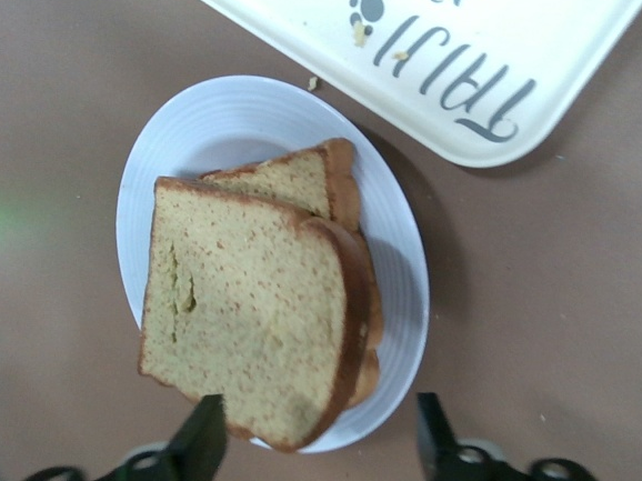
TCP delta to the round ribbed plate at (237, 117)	left: 1.9 in, up: 4.8 in, forward: 3.1 in
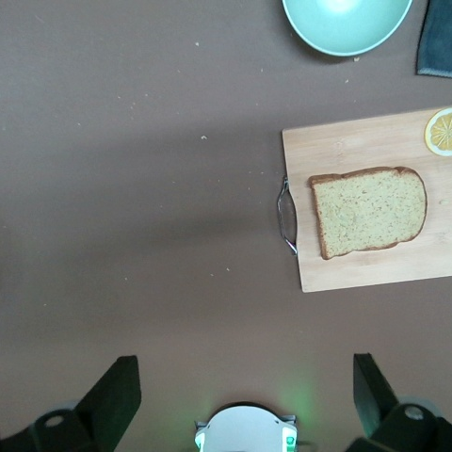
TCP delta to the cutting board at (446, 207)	right: 9.9 in, up: 1.9 in, forward: 13.1 in
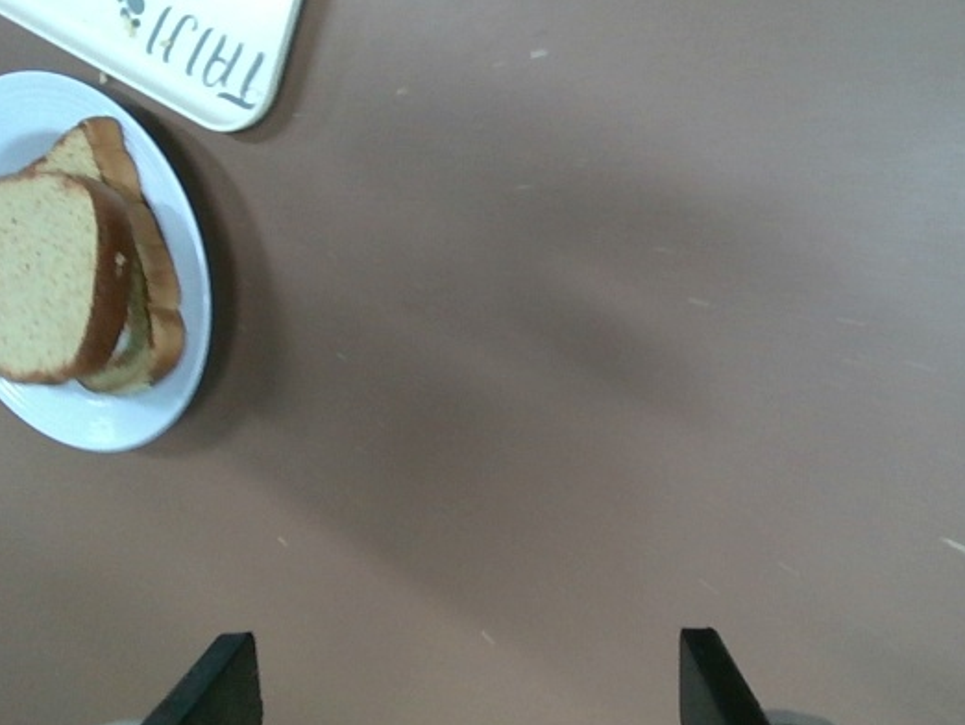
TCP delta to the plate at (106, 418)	left: 9.4 in, up: 0.2 in, forward: 10.8 in
